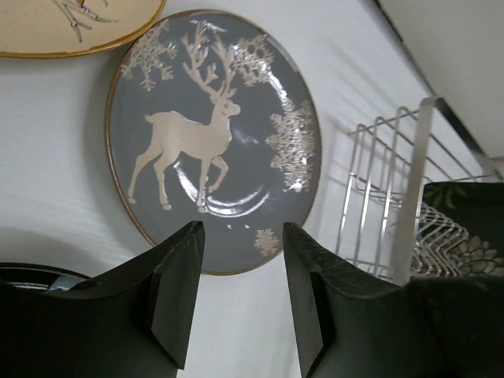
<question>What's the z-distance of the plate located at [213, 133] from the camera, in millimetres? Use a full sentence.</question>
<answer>The range from the camera to the plate located at [213, 133] is 255 mm.</answer>
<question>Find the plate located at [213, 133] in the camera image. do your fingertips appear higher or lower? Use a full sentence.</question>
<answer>The fingertips are lower in the camera image.</answer>
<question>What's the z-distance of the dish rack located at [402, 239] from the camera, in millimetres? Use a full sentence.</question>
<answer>The range from the camera to the dish rack is 275 mm.</answer>
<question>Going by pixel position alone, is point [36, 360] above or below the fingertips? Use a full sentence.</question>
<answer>Point [36, 360] appears below the fingertips in the photo.</answer>
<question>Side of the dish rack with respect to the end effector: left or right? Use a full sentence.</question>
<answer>To bring the tool in line with the dish rack, nudge it right.</answer>
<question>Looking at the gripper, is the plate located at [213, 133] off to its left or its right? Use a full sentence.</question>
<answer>The lateral correction needed for the plate located at [213, 133] is to the left.</answer>
